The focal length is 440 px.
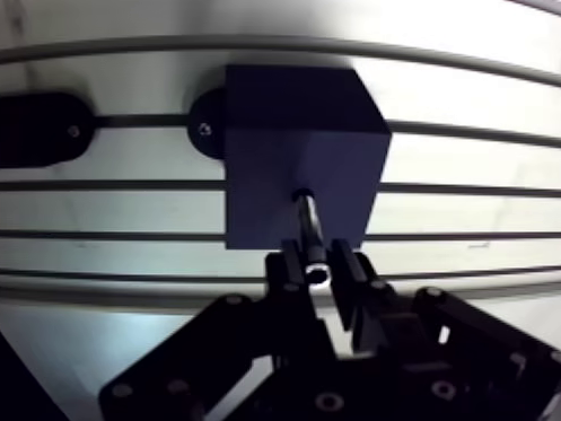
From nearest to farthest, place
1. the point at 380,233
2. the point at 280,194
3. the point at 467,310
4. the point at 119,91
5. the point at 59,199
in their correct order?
the point at 467,310
the point at 280,194
the point at 119,91
the point at 59,199
the point at 380,233

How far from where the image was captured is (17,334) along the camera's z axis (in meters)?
0.38

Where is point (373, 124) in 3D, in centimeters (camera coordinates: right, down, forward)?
(4.3, -3.9, 19.3)

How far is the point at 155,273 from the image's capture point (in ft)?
1.12

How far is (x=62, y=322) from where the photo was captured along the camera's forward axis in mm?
366

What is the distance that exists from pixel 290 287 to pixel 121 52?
0.17m

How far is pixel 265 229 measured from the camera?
8.65 inches

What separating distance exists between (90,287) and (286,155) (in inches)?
9.86

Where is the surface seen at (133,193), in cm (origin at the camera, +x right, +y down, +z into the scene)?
(-10.0, -1.2, 28.6)

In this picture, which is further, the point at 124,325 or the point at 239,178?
the point at 124,325

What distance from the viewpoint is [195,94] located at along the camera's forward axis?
0.24 meters

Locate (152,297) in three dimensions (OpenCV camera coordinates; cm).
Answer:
(-11.1, 7.6, 36.2)

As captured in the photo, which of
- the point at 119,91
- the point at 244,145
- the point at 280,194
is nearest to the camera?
the point at 244,145

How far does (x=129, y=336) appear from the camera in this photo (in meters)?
0.39

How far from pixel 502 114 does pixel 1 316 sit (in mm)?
469

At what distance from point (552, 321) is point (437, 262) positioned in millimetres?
235

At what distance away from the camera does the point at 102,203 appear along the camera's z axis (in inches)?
11.35

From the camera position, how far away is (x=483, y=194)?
1.032ft

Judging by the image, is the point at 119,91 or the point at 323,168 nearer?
the point at 323,168

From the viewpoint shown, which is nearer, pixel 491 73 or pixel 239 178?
pixel 239 178

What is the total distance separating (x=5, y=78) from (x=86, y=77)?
55mm

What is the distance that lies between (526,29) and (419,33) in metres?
0.08

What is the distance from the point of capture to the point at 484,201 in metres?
0.32
